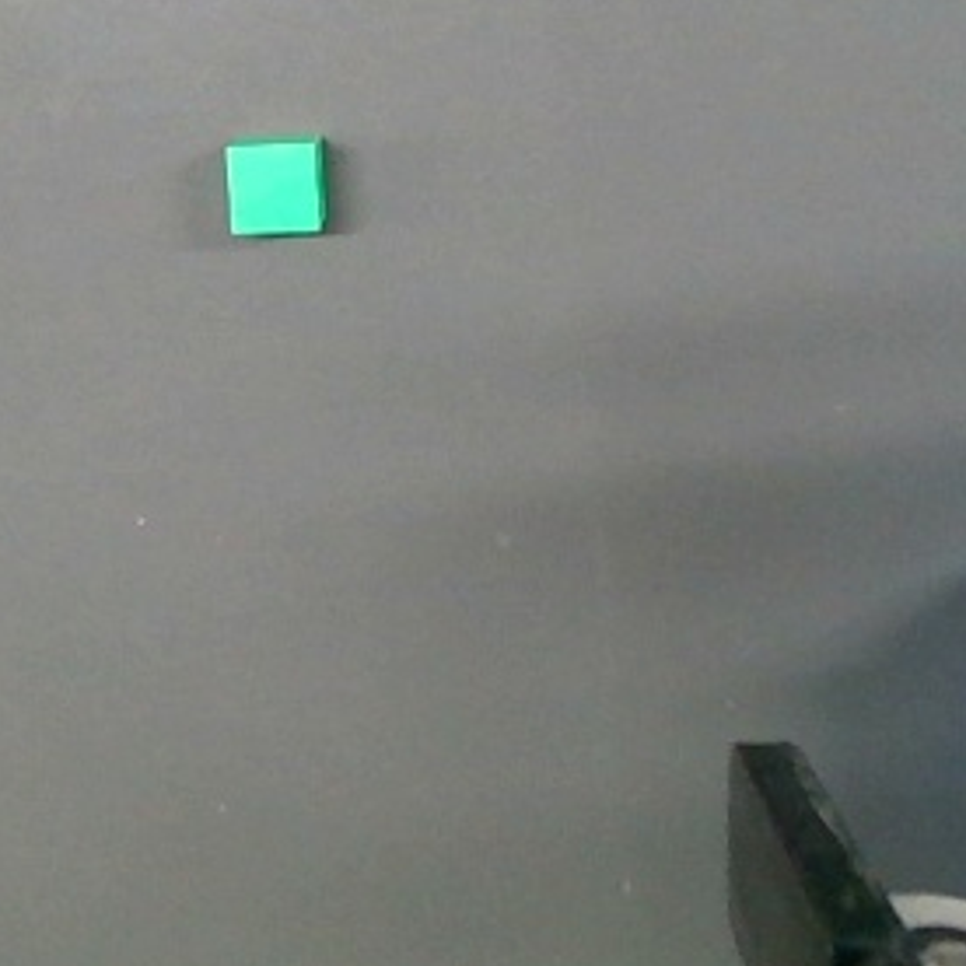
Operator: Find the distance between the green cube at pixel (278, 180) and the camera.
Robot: The green cube at pixel (278, 180) sits about 53.4 cm away.
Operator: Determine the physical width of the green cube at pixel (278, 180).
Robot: About 3.8 cm.
